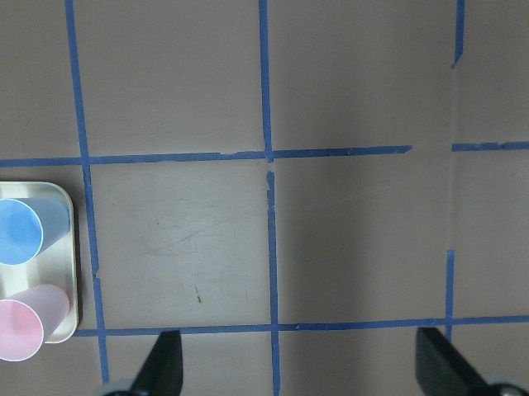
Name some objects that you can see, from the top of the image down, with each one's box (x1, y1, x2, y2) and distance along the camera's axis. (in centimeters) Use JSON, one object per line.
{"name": "white tray", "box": [0, 182, 79, 343], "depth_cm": 52.1}
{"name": "blue plastic cup", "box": [0, 198, 69, 265], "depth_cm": 48.8}
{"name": "pink plastic cup", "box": [0, 285, 69, 361], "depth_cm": 49.8}

